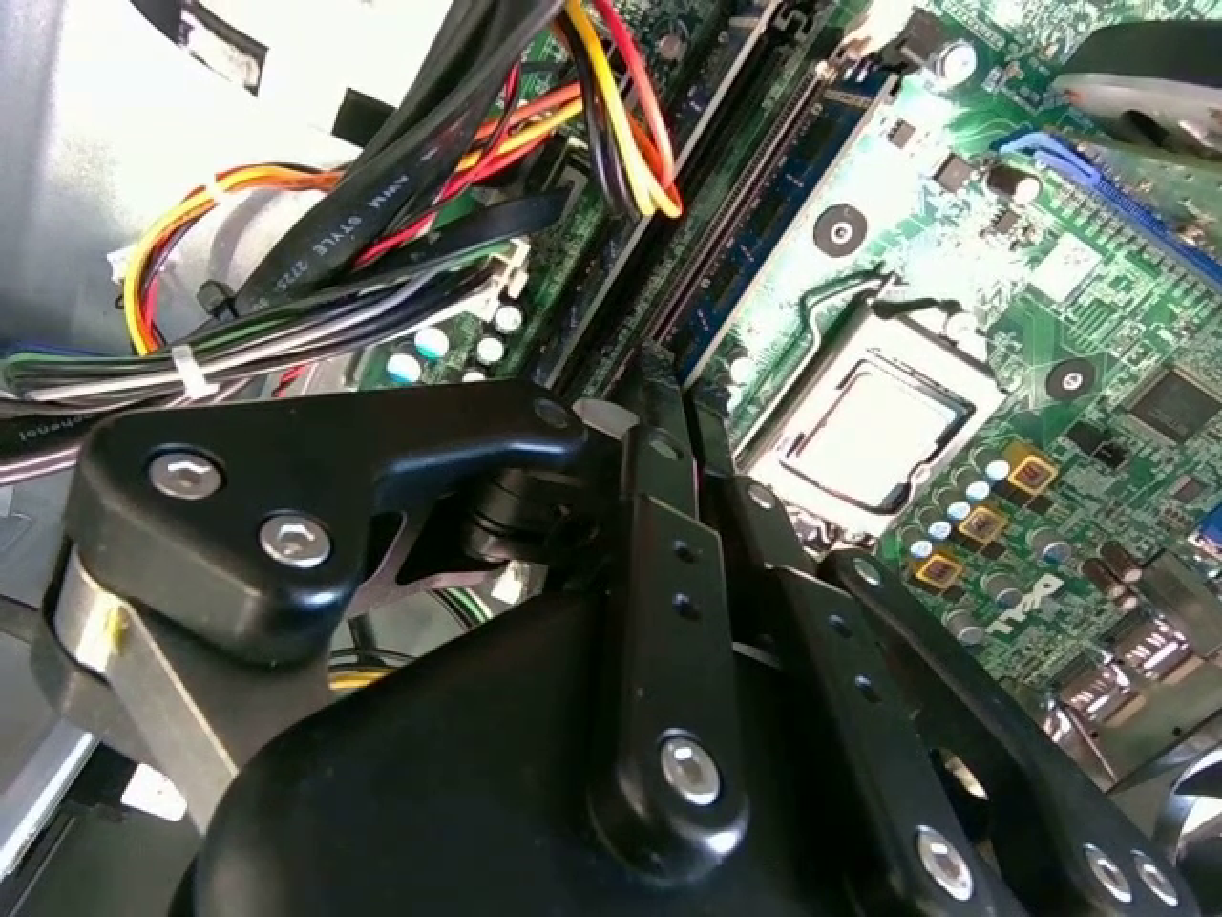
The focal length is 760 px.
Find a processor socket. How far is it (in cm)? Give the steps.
Position in the image: (892, 400)
Edge pixels: (805, 509), (941, 339)
Span in pixels = √((941 − 805)² + (509 − 339)²) = 218 px
Actual span ≈ 5.4 cm
Distance from the camera = focal length × actual span ÷ span in pixels = 760 × 5.4 ÷ 218 = 18.8 cm
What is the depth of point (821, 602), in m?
0.098
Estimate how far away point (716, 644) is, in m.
0.081
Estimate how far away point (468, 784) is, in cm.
6.1
